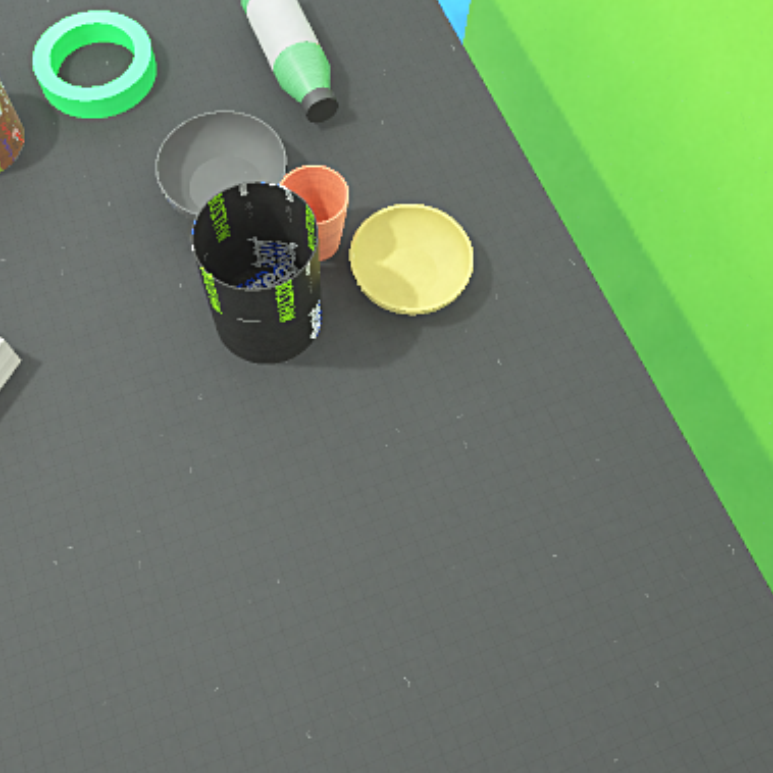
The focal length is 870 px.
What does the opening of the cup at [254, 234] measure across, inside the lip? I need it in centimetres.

8.4

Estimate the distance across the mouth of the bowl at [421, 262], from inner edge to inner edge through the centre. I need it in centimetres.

9.2

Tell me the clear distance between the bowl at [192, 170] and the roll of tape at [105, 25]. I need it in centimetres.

7.1

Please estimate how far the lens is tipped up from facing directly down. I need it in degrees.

22

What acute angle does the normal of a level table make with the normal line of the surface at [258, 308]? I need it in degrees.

90

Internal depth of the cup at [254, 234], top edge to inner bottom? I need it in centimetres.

11.6

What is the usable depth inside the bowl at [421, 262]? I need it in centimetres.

2.6

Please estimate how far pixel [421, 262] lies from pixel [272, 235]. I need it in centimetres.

12.9

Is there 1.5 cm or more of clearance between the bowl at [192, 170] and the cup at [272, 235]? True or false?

true

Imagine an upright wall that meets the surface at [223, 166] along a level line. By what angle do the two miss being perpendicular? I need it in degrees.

1

